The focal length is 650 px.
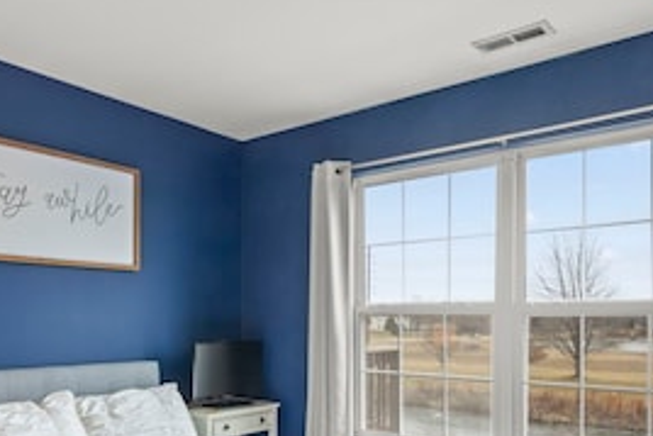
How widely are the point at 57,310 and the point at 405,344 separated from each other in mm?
1968

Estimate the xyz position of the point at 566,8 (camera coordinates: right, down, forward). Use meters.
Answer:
(0.95, -0.81, 2.95)

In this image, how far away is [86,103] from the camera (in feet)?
11.8

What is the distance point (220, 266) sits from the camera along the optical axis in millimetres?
4339

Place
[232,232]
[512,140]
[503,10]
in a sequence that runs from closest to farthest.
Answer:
1. [503,10]
2. [512,140]
3. [232,232]

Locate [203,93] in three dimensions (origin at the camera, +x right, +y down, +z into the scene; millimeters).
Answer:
(-713, -668, 3762)

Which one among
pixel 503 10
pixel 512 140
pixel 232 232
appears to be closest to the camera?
pixel 503 10

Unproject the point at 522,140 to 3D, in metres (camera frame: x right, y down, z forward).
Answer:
(0.96, -0.35, 3.48)

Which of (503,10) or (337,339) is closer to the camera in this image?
(503,10)

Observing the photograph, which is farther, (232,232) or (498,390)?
(232,232)

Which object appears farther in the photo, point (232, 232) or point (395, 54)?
point (232, 232)

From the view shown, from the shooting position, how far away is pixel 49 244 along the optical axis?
3250 millimetres

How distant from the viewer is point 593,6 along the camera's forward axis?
2.94 meters

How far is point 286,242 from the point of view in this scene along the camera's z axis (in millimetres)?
4281

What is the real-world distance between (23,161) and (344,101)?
1830 mm

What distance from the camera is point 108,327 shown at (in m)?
3.52

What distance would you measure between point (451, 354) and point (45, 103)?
8.36ft

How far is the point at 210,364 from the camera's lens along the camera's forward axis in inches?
148

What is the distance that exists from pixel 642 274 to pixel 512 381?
78 cm

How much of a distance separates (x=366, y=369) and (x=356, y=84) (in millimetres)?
1642

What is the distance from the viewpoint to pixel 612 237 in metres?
3.21

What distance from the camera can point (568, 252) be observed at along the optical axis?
130 inches

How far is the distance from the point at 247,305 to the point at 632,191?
2406 mm
